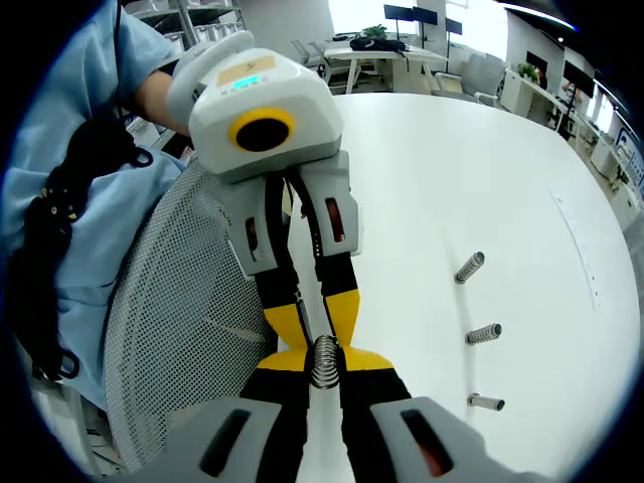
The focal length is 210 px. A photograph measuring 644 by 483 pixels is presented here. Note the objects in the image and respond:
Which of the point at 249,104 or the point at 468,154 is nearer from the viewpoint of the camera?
the point at 249,104

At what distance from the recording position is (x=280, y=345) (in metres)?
0.223

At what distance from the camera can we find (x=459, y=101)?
49.4 cm

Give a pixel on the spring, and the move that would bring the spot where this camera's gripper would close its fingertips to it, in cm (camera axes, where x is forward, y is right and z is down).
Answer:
(322, 365), offset (-2.5, -0.6, 0.0)

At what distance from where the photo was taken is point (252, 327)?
0.254 metres

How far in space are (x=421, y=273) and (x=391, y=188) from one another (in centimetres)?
14.8

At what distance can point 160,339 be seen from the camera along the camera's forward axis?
5.97 inches

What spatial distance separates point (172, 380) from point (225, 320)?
105mm

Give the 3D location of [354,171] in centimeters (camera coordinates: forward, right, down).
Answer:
(35.1, 5.0, -13.5)

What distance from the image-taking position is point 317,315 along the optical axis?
238 millimetres

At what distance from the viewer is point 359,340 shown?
216 millimetres

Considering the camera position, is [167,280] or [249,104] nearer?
[249,104]

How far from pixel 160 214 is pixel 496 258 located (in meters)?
0.428

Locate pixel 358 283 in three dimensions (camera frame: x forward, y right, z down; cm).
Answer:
(25.1, 3.9, 4.1)

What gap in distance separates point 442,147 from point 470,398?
1.462 feet

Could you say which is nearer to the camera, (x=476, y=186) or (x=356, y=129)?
(x=476, y=186)

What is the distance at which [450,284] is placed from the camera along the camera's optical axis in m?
0.228

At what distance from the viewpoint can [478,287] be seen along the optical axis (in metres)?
0.218
